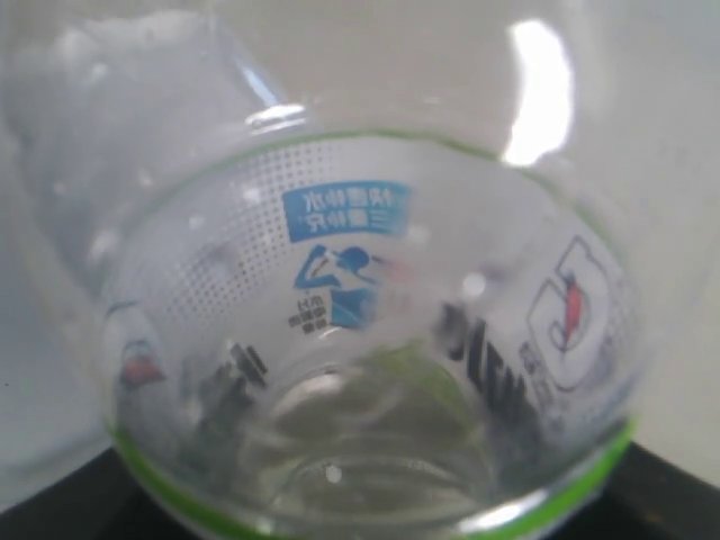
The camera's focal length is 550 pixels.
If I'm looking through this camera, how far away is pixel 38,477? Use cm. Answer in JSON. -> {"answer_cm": 17.8}
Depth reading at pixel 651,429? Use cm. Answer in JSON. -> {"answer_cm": 22.2}
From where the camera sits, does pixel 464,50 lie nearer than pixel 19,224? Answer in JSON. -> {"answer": false}
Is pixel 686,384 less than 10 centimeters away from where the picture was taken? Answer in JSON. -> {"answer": false}
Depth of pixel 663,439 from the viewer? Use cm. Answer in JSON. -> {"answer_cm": 21.9}
